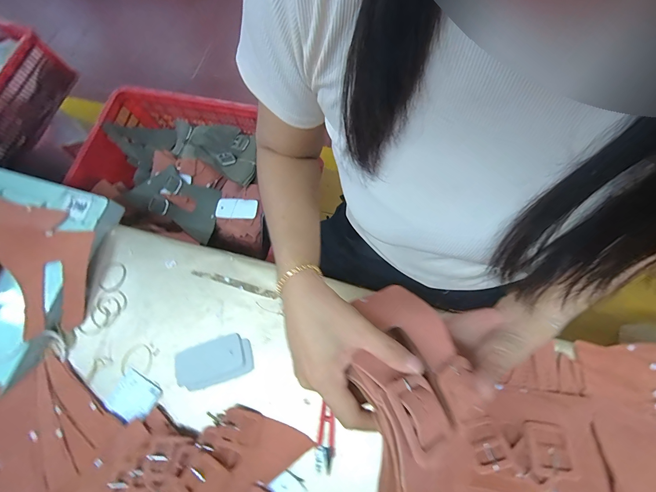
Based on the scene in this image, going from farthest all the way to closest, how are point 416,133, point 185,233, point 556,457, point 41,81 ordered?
point 41,81 > point 185,233 > point 556,457 > point 416,133

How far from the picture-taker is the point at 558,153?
188 millimetres

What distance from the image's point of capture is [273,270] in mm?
496

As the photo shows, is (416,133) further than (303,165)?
No

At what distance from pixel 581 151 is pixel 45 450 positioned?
26.30 inches

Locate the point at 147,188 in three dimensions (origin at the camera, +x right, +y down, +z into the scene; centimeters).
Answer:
(-46.1, -14.6, 79.5)

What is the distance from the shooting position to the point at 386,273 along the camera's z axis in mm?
455

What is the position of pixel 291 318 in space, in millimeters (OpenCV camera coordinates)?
(-31, 63, 270)

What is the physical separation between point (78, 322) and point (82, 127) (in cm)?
110.2

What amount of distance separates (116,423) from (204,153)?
60.8cm

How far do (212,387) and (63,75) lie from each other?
1307 mm

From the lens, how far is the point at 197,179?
783 millimetres

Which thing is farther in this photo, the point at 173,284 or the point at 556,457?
the point at 173,284

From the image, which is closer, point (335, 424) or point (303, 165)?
point (303, 165)

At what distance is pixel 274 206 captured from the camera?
0.328 meters

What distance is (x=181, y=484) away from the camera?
1.209 feet

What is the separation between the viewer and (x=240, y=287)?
0.493m

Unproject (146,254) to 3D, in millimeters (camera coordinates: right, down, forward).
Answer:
(-304, 14, 521)

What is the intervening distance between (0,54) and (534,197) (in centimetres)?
149.3

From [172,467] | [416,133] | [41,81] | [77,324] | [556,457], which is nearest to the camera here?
[416,133]

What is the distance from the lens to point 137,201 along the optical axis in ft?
2.662

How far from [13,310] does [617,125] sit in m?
0.751

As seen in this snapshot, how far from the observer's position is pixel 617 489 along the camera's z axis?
1.141ft
